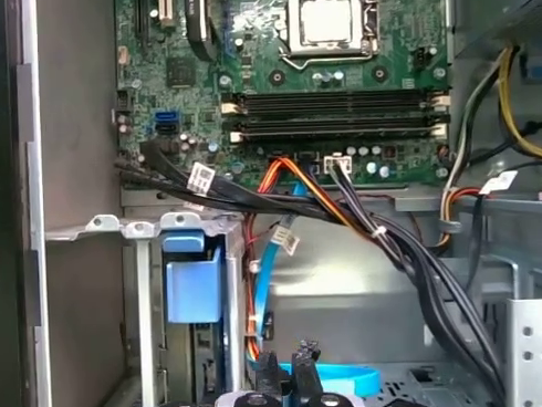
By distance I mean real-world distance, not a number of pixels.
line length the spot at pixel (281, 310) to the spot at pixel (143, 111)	18.6 centimetres
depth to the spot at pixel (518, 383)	18.1 centimetres
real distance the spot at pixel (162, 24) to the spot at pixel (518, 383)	30.8 centimetres
